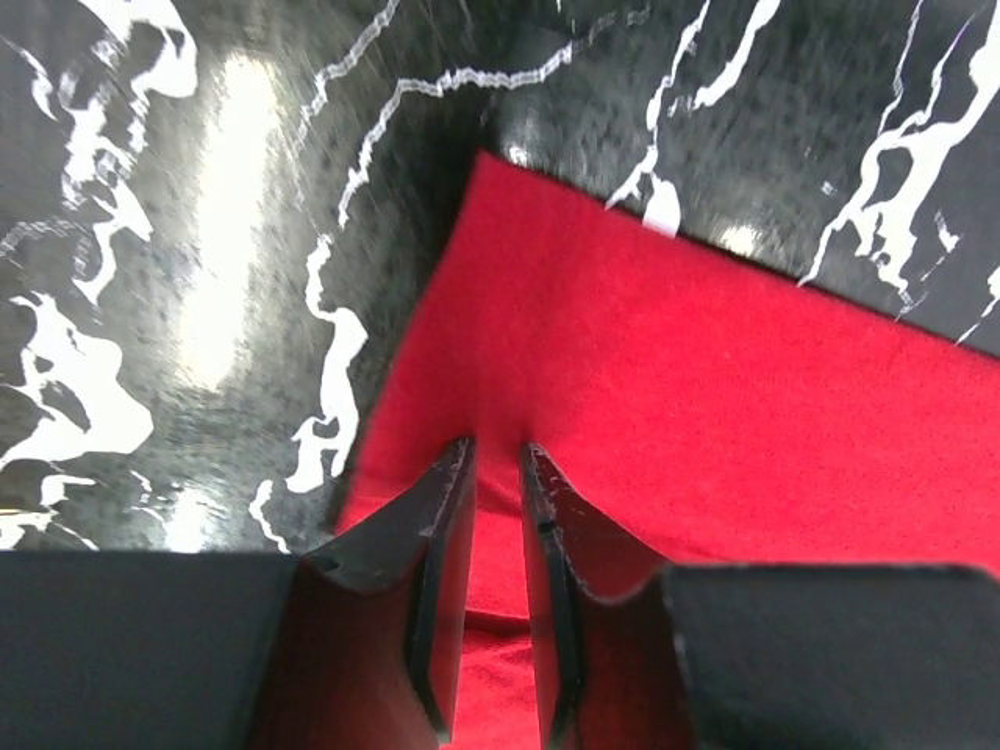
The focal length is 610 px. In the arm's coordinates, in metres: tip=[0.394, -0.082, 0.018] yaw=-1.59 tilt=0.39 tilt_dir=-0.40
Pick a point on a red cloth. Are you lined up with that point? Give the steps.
Red cloth: pixel (741, 414)
Spot straight below the gripper: (491, 444)
Offset right in the picture: about 0.067 m
Offset up in the picture: about 0.005 m
Picture right, in the arm's axes = (cos(yaw), sin(yaw)) = (cos(-1.59), sin(-1.59)) = (-0.019, -1.000)
Picture up, in the arm's axes = (-sin(yaw), cos(yaw)) = (1.000, -0.019)
Move = offset right * picture right + offset up * picture up = 0.067 * (-0.019, -1.000) + 0.005 * (1.000, -0.019) = (0.004, -0.067) m
New position = tip + move = (0.394, -0.082) + (0.004, -0.067) = (0.398, -0.149) m
Length of the move = sqrt(0.004^2 + (-0.067)^2) = 0.067 m
Lined up (within 0.02 m)? 0.067 >= 0.02, so no
